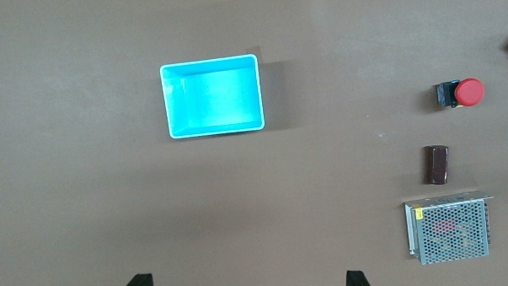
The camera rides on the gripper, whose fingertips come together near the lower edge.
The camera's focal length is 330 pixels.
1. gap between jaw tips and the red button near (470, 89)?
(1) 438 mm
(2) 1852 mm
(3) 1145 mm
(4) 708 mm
(1) 438 mm
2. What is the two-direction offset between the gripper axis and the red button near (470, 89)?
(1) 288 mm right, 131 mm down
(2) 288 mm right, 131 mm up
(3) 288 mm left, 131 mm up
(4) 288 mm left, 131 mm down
(2) 288 mm right, 131 mm up
